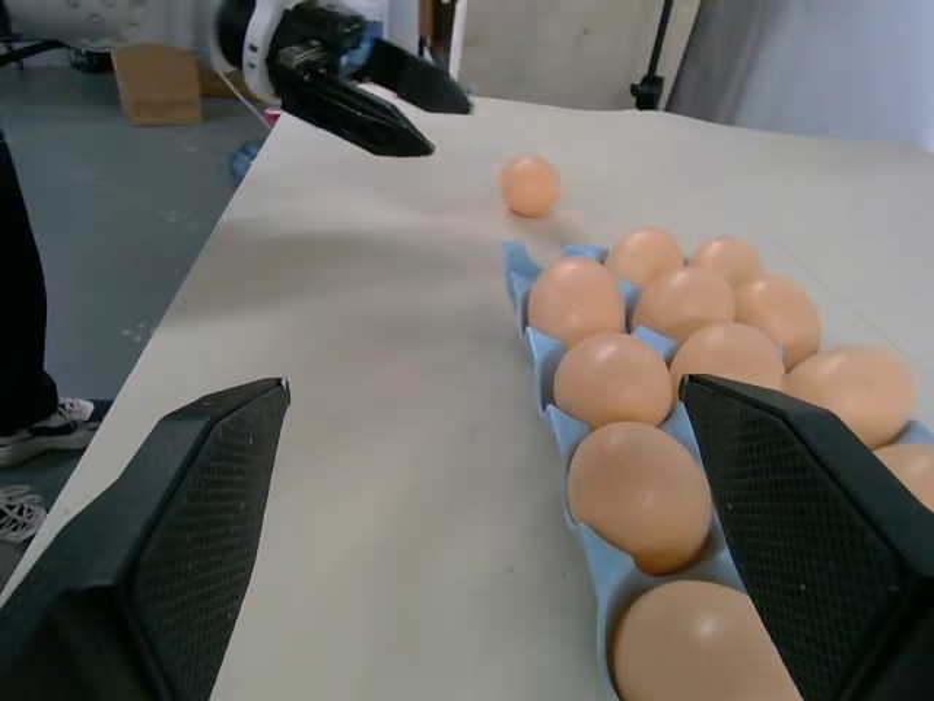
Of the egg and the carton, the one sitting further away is the egg.
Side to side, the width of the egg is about 4.3 cm.
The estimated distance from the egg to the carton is 21.4 cm.
